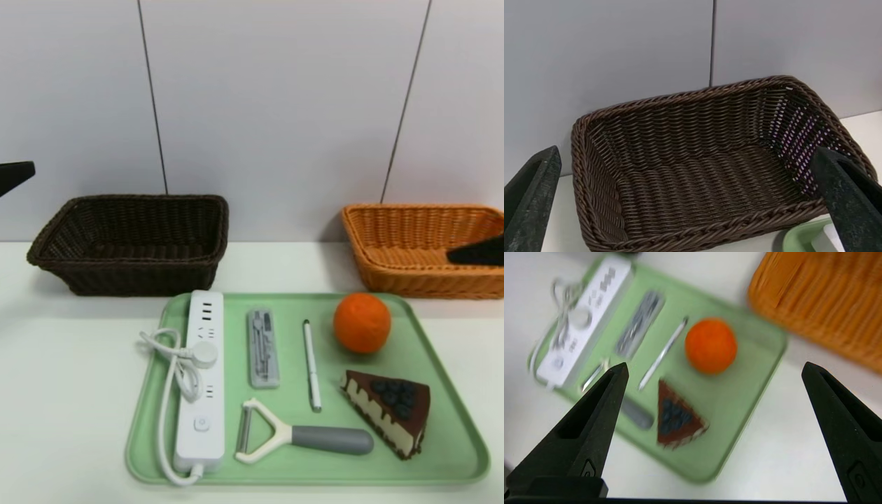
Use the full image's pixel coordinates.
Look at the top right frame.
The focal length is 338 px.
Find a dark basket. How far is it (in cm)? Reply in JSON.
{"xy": [700, 172], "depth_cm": 46.4}
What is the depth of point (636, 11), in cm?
33.9
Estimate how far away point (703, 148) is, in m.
0.472
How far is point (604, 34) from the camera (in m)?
0.350
